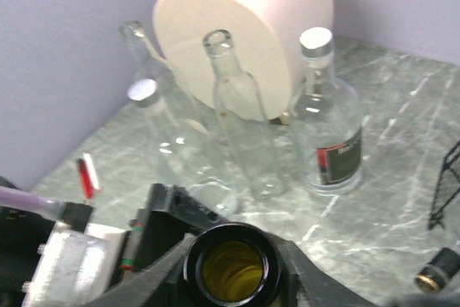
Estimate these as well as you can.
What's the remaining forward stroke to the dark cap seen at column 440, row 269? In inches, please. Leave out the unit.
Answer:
4.5
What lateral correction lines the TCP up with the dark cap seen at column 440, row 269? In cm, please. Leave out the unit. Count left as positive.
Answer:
-20.2
